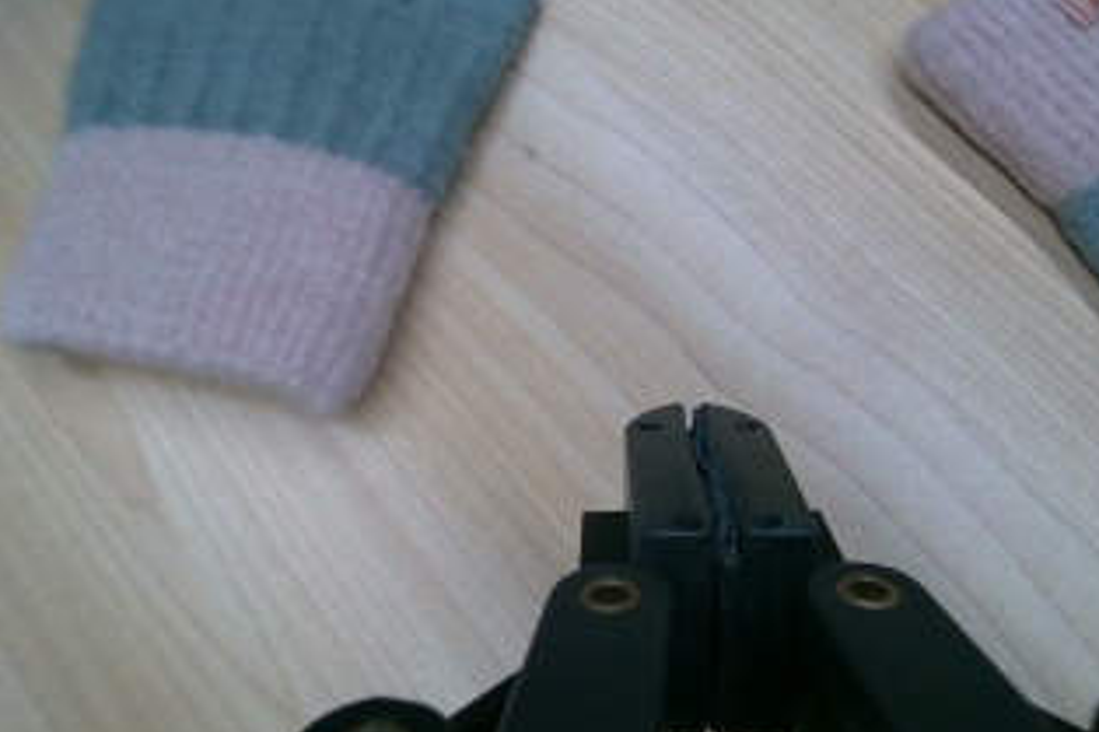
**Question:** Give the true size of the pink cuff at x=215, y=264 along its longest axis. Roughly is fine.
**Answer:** 80mm

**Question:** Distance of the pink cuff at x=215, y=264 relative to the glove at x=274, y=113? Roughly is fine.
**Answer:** 41mm

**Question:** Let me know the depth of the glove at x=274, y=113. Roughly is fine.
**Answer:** 174mm

